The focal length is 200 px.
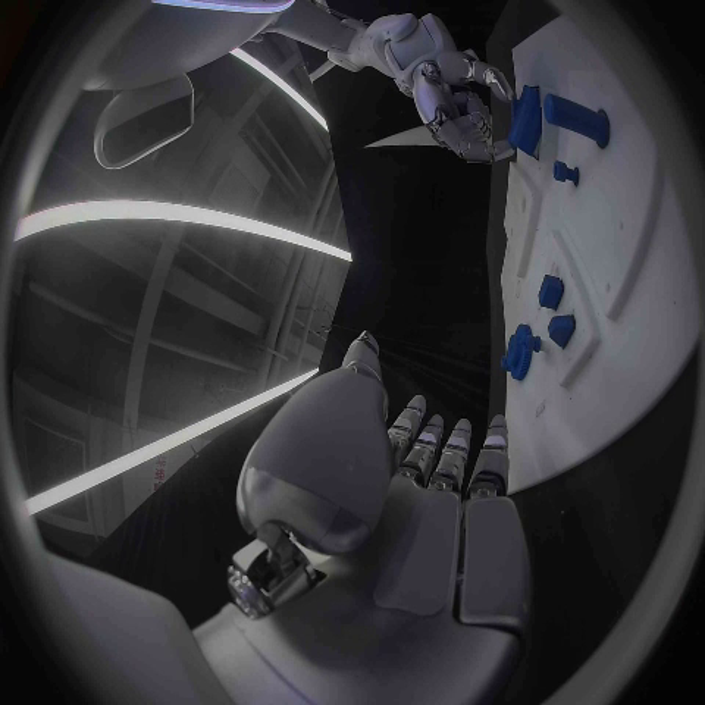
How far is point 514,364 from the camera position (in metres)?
0.168

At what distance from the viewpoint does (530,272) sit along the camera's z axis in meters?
0.158

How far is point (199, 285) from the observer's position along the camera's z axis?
57.17 inches
